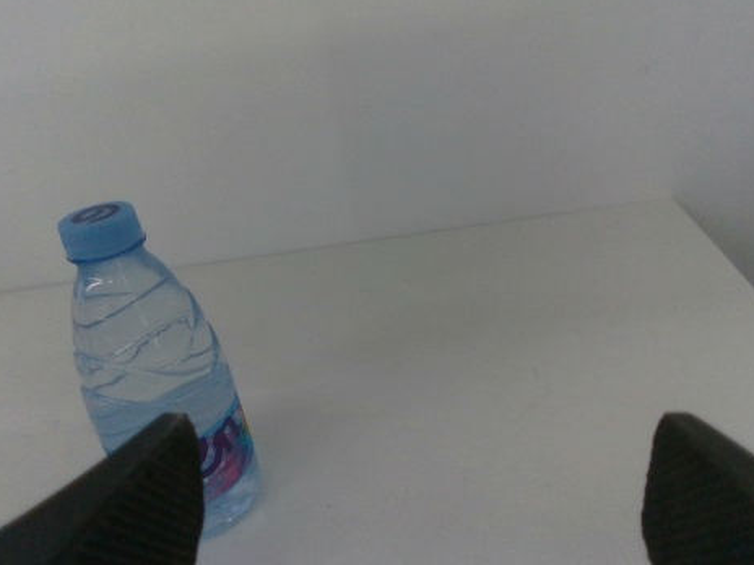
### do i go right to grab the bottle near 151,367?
Nope.

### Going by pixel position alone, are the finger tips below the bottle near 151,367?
Yep.

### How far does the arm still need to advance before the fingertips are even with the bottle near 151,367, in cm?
18.1 cm.

